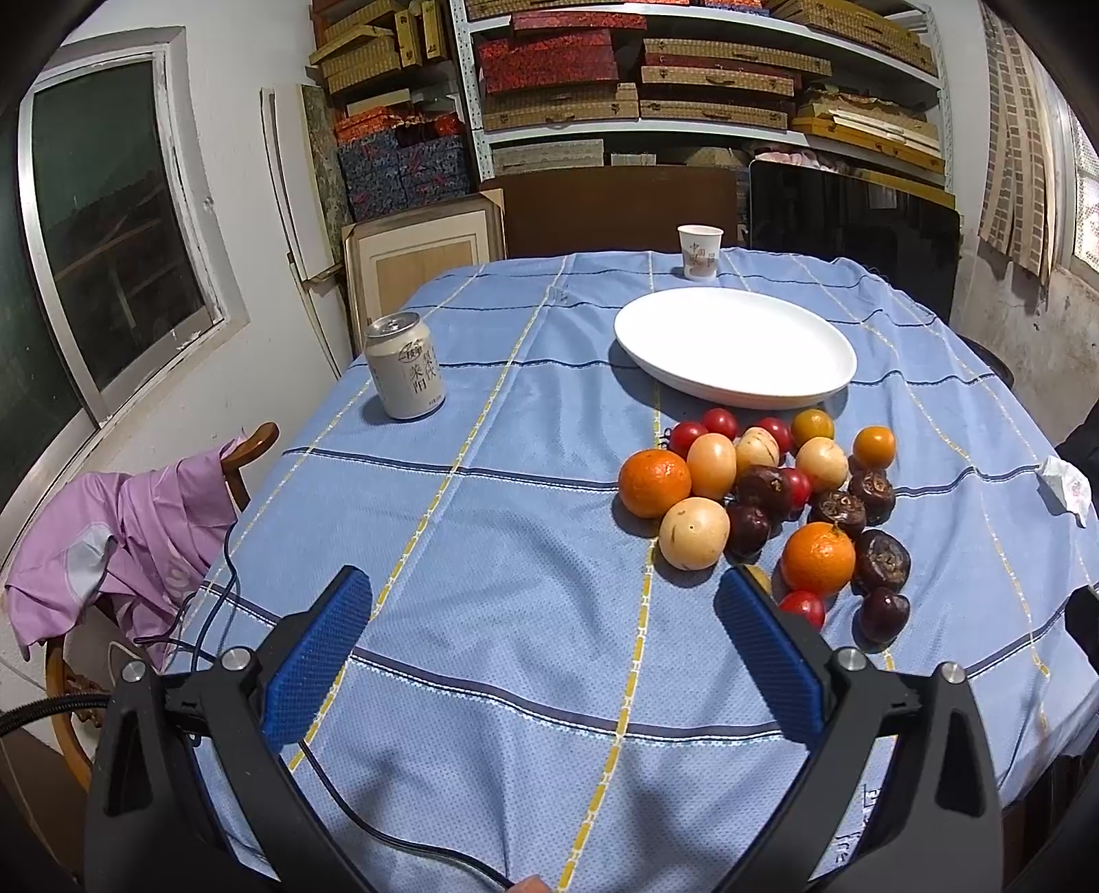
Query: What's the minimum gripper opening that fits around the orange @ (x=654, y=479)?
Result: 0.046m.
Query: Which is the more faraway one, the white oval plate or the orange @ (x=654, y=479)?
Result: The white oval plate.
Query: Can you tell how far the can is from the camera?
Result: 0.351m.
